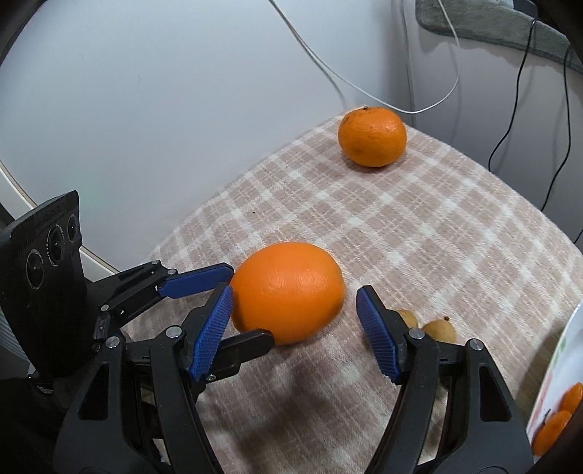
Guess how far the spot at pixel (150, 136) is from the lens. Use a full sentence.
Measured from the camera, the spot at pixel (150, 136) is 0.195 m away.
Could you estimate how far the spot at pixel (243, 83) is from the camera? Use a full sentence.
Seen from the camera, the spot at pixel (243, 83) lies at a depth of 0.216 m.
the camera and the spot at pixel (345, 350) less than 0.29 m apart? Write 1 for yes and 0 for no.
1
How far is the spot at pixel (182, 222) to the spot at pixel (345, 350)? Use a full sentence.
The direct distance between the spot at pixel (182, 222) and the spot at pixel (345, 350) works out to 0.242 m.
